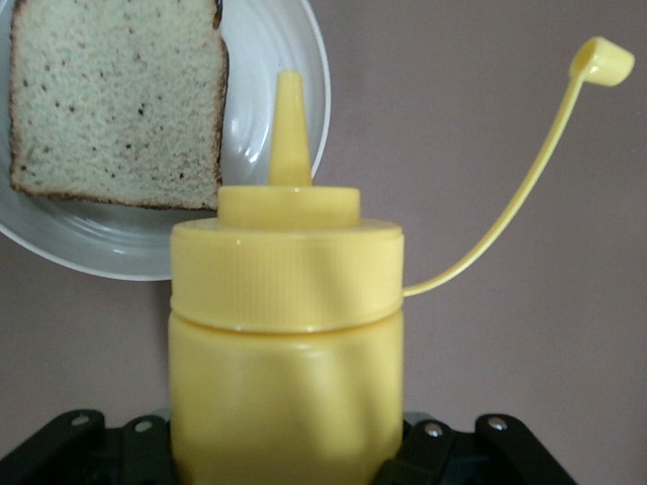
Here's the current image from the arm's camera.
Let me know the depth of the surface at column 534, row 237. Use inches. about 11.9 in
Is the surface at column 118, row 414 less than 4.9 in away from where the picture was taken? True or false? false
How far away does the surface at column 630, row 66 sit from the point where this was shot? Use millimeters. about 198 mm
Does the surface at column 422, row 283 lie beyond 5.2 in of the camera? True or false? true
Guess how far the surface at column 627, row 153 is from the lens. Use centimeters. about 30.6 cm
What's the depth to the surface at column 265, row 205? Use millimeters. about 80 mm
